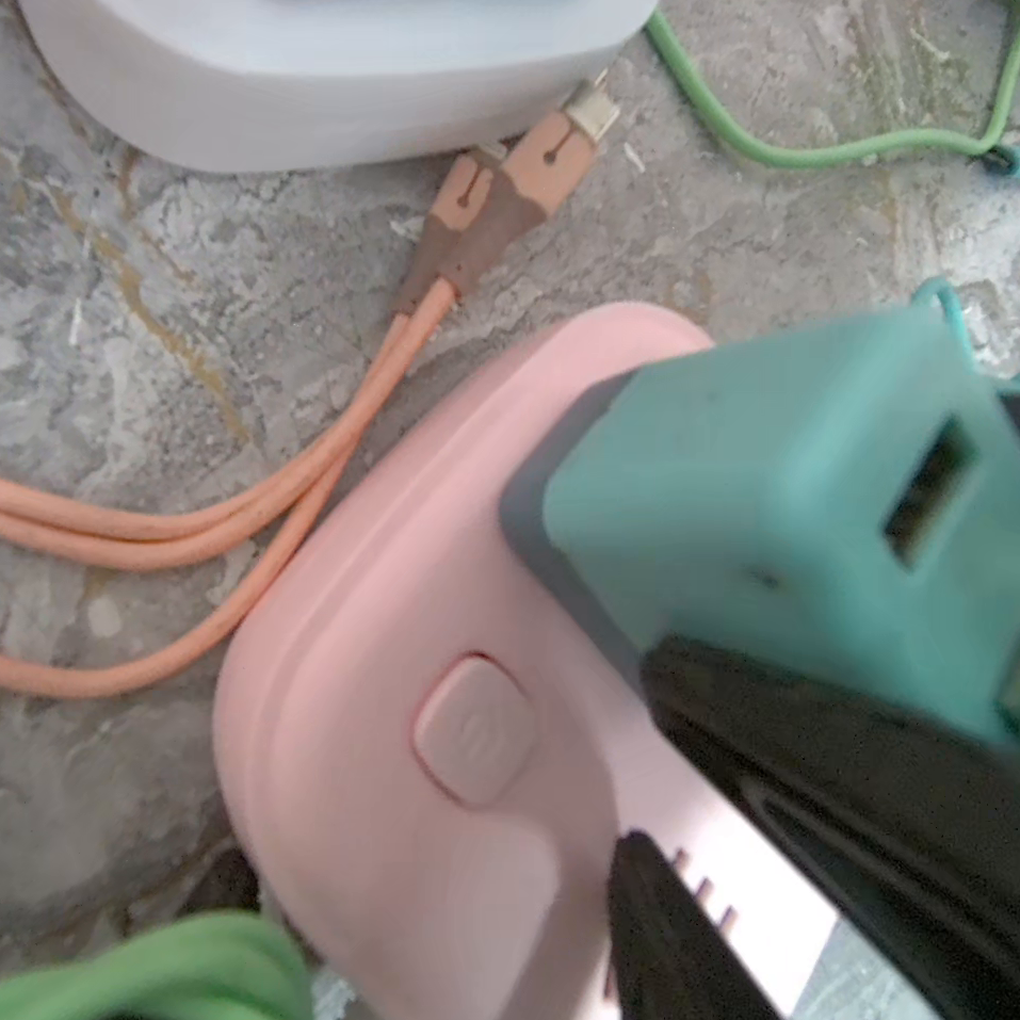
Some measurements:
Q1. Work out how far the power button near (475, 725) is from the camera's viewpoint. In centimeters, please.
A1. It's roughly 8.9 centimeters from the lens.

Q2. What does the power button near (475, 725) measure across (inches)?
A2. Something like 0.6 inches.

